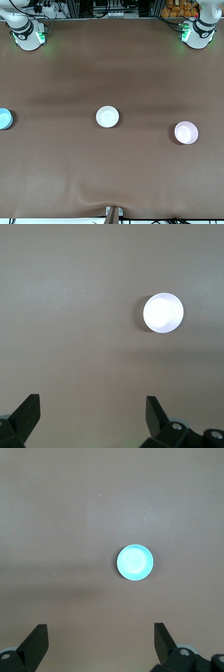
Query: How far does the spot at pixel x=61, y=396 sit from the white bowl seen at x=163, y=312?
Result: 0.458 m
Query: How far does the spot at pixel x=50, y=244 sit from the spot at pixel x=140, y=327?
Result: 0.390 m
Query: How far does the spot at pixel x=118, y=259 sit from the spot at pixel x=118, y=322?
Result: 0.196 m
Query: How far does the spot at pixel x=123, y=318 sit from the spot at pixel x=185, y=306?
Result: 0.201 m
